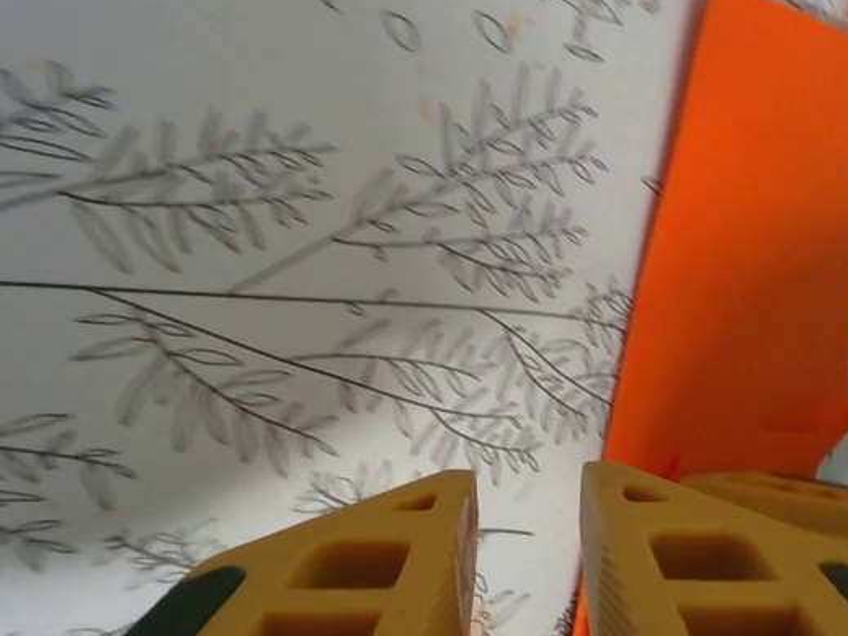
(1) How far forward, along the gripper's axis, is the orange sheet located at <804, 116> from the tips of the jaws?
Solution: 8.1 cm
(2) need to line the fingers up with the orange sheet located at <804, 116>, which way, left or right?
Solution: right
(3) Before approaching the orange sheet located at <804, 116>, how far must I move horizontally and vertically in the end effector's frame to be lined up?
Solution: 6.5 cm to the right / 3.7 cm up
